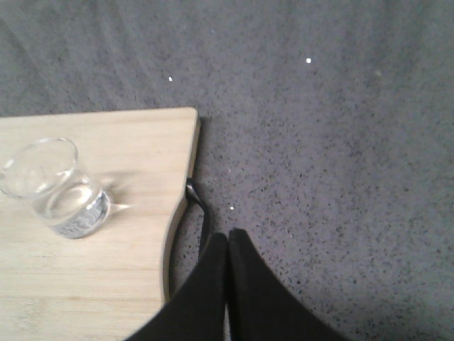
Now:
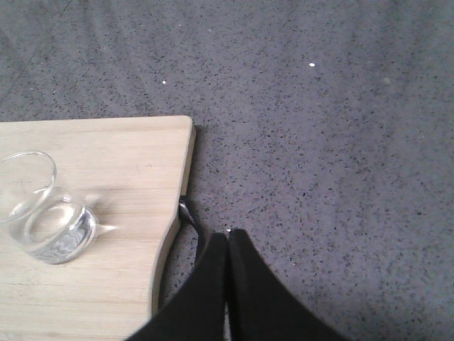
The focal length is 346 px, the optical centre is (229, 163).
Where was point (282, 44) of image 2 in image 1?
[281, 42]
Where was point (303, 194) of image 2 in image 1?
[300, 175]
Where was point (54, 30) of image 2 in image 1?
[66, 34]
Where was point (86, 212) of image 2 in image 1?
[103, 192]
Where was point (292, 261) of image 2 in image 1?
[290, 233]
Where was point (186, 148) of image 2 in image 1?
[192, 135]
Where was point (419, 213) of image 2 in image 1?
[408, 191]
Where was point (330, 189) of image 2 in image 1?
[324, 170]
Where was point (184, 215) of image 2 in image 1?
[190, 195]
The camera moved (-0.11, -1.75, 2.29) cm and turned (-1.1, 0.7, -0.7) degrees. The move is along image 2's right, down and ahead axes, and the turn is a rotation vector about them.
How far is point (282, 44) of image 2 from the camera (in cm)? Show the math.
Same point in image 1: (281, 42)
Lens distortion: small
Corrected for the turn = (281, 42) rotated by (1.1, -0.7, 0.7) degrees = (279, 35)
Shift in y = 35 - 44 = -9 px, too small to triangulate
Estimated depth ≈ 38.4 cm
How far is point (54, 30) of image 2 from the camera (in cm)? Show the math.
Same point in image 1: (66, 34)
Lens distortion: small
Corrected for the turn = (66, 34) rotated by (1.1, -0.7, 0.7) degrees = (61, 24)
Shift in x = 61 - 54 = 7 px, too small to triangulate
Estimated depth ≈ 46.3 cm
